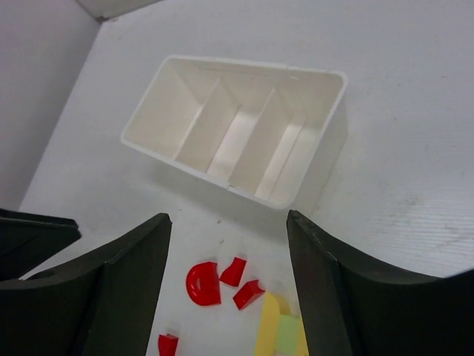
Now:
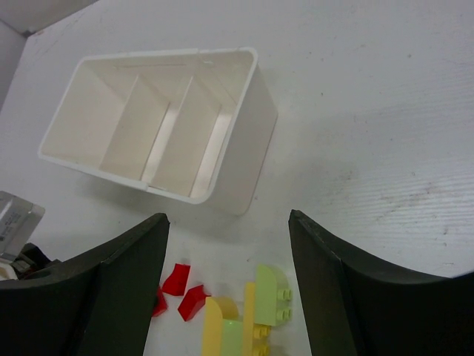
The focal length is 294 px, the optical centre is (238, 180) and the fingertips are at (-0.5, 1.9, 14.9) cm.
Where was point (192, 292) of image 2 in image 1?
[249, 285]
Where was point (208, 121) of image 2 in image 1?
[279, 128]
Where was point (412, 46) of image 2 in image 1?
out of view
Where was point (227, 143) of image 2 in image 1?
[310, 157]
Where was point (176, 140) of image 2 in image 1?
[252, 145]
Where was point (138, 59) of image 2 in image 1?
[224, 65]
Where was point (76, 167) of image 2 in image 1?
[155, 155]
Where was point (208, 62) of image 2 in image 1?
[294, 78]
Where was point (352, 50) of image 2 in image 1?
[431, 80]
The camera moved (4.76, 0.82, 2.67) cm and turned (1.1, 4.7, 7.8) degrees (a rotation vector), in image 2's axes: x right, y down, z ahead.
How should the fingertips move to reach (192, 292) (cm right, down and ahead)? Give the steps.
Match in image 1: (249, 285)
Lens distortion: small
With the camera's turn undone = (249, 285) rotated by (-1.1, -4.7, -7.8) degrees = (240, 290)
Shift in x = 240 - 192 = 48 px
Pixels from centre = 240 - 238 = 2 px
Depth = (focal length * move right - pixels from centre * move ahead) / shift = (294 * 4.76 - 2 * 2.67) / 48 = (1399.44 - 5.34) / 48 = 1394.1 / 48 = 29.0 cm
Right of the camera = (x - centre x) * depth / focal length = (192 - 238) * 29.0 / 294 = -4.5 cm
Down from the camera = (y - centre y) * depth / focal length = (292 - 180) * 29.0 / 294 = 11.0 cm
From the fingertips = (right, down, depth) - fingertips = (-4.5, 11.0, 29.0) - (-0.5, 1.9, 14.9) = (-4.0, 9.1, 14.1) cm
Between the fingers? no
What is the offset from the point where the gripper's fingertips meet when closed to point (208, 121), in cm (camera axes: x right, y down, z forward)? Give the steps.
Match in image 1: (279, 128)
Lens distortion: small
With the camera's turn undone = (279, 128) rotated by (-1.1, -4.7, -7.8) degrees = (248, 131)
Shift in x = 248 - 208 = 40 px
Pixels from centre = 248 - 238 = 10 px
Depth = (focal length * move right - pixels from centre * move ahead) / shift = (294 * 4.76 - 10 * 2.67) / 40 = (1399.44 - 26.7) / 40 = 1372.74 / 40 = 34.3 cm
Right of the camera = (x - centre x) * depth / focal length = (208 - 238) * 34.3 / 294 = -3.5 cm
Down from the camera = (y - centre y) * depth / focal length = (121 - 180) * 34.3 / 294 = -6.9 cm
From the fingertips = (right, down, depth) - fingertips = (-3.5, -6.9, 34.3) - (-0.5, 1.9, 14.9) = (-3.0, -8.8, 19.4) cm
Between the fingers? no
